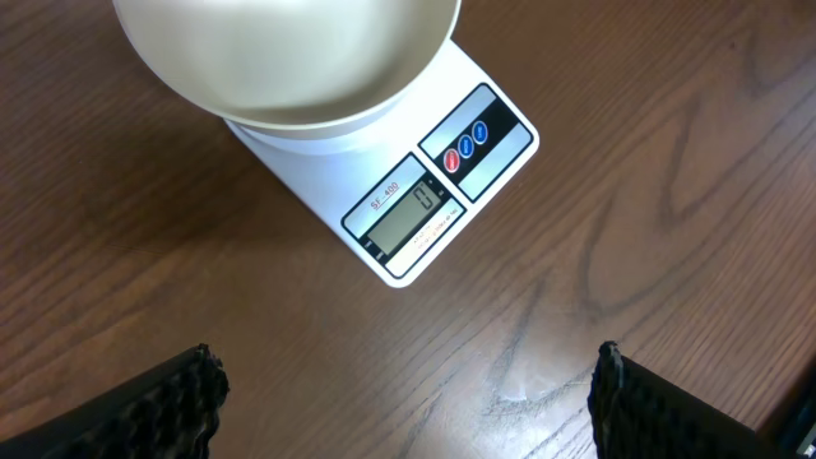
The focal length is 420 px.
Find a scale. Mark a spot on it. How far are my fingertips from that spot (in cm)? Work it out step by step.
Where the fingertips would meet: at (407, 376), depth: about 9.5 cm
Scale: at (398, 180), depth: about 27.5 cm
Forward = object depth - fingertip depth = 27.5 - 9.5 = 18.0 cm
Right of the fingertips: about -0.8 cm
Down from the fingertips: about -6.7 cm
Distance = sqrt(forward^2 + right^2 + down^2) = sqrt(18.0^2 + (-0.8)^2 + (-6.7)^2) = 19.2 cm
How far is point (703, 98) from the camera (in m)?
0.330
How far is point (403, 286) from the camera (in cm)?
27.2
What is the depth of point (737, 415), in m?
0.299
